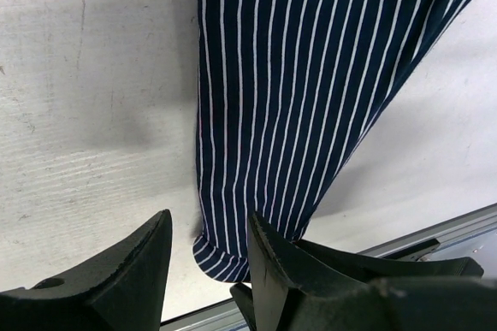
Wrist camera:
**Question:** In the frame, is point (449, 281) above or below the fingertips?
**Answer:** below

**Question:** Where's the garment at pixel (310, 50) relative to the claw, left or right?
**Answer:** right

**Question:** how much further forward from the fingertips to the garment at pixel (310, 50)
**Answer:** 0.060 meters

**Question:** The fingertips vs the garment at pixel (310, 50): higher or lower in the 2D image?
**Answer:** lower

